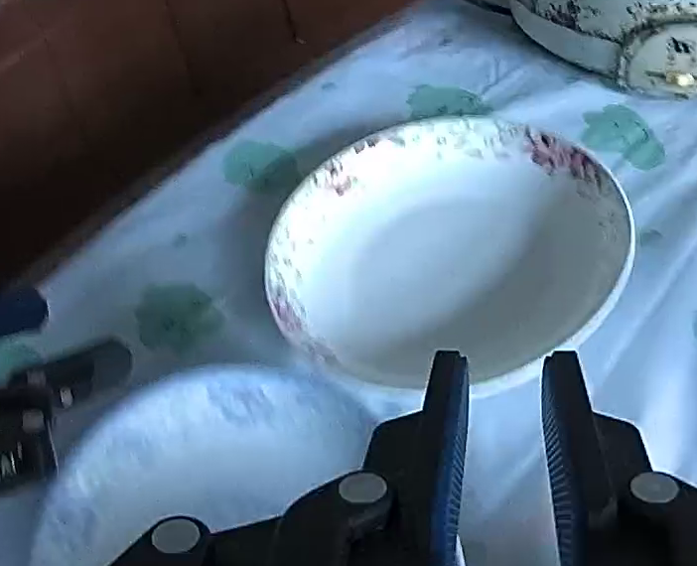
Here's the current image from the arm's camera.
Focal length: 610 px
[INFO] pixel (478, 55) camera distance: 43 centimeters
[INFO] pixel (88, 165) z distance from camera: 183 centimeters
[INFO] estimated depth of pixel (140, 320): 34 centimeters
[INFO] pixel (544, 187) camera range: 31 centimeters
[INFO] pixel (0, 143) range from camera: 159 centimeters
